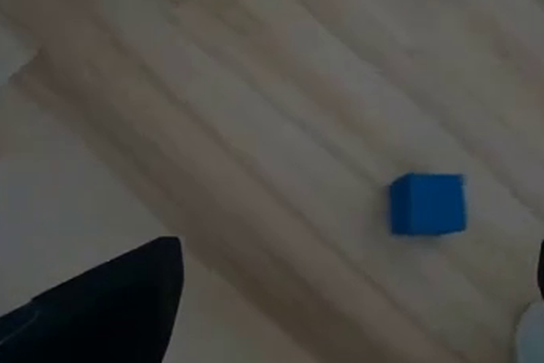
> I'm curious how wide the blue cube is.
4.1 centimeters.
> Please report the distance between the lens and the blue cube.
25.6 centimeters.
